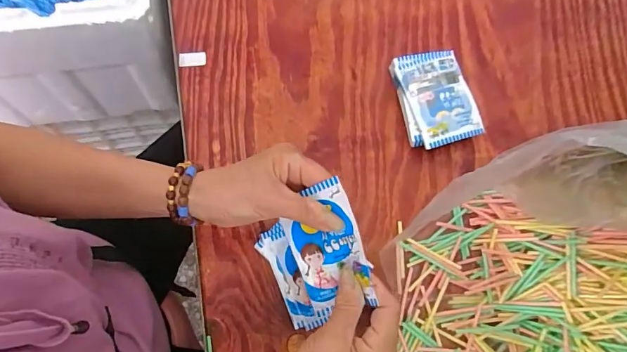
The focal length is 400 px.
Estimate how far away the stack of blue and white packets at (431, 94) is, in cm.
46.1
